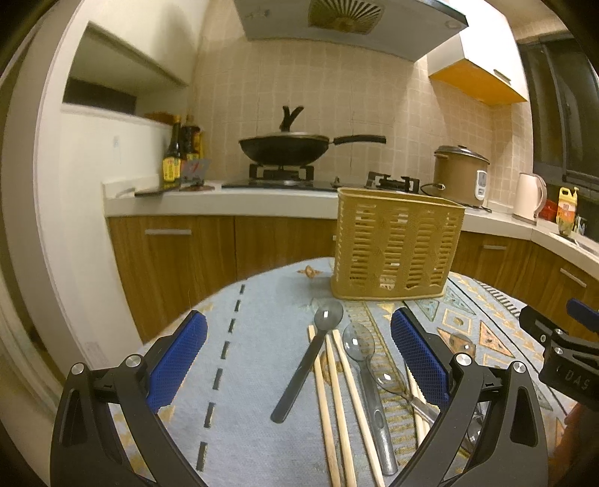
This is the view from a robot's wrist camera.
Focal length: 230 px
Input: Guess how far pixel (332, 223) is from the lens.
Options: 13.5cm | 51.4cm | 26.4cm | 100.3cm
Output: 51.4cm
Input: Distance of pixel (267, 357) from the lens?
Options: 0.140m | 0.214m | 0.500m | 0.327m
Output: 0.214m
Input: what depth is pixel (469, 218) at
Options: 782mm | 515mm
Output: 515mm
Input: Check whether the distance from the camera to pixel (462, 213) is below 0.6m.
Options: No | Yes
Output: Yes
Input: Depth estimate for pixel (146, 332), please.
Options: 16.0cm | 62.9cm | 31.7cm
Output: 62.9cm
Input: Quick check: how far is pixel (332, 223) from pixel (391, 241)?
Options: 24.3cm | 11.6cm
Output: 24.3cm
